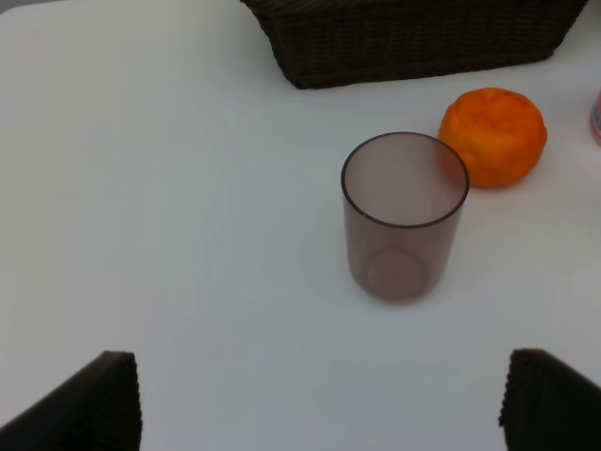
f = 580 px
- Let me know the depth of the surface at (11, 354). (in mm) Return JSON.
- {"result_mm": 391}
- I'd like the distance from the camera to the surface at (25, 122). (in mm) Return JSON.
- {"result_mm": 515}
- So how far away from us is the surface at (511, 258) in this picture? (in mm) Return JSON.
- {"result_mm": 409}
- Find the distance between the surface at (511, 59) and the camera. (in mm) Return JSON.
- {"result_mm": 507}
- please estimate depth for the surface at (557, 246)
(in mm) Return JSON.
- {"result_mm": 412}
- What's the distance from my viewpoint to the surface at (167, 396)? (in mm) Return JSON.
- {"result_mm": 369}
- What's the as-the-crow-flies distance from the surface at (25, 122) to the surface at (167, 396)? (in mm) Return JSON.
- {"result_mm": 294}
